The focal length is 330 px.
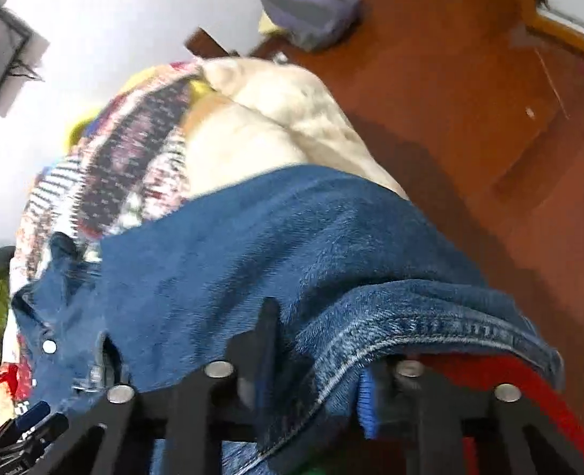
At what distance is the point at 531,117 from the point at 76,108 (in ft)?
5.683

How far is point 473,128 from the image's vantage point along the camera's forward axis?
724 millimetres

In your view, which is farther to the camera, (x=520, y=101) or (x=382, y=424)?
(x=520, y=101)

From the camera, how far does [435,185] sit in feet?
2.431

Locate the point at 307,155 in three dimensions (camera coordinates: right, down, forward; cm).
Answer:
(1.1, -5.9, 23.2)

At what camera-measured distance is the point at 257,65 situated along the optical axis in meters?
0.561

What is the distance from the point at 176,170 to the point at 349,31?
1213mm

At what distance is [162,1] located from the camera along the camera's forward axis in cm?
106.2

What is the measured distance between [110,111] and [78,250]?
15.59 inches

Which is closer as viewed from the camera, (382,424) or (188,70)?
(382,424)

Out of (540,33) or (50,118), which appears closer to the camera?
(540,33)

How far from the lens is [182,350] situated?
13.7 centimetres

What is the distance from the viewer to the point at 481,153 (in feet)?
2.269

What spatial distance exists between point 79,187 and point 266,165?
0.430m

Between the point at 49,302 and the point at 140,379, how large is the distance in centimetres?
32.7

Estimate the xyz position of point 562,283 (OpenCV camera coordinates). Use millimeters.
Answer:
(541, 103, 497)

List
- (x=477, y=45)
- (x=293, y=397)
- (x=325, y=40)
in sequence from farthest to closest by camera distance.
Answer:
(x=325, y=40), (x=477, y=45), (x=293, y=397)

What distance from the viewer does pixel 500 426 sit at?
0.050 metres

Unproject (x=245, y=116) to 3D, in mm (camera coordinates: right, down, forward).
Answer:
(-42, -106, 276)

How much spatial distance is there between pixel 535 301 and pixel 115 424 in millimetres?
707

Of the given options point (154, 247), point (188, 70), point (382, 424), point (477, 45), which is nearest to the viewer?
point (382, 424)

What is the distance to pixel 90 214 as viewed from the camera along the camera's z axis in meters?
0.414

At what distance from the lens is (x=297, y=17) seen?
3.704ft
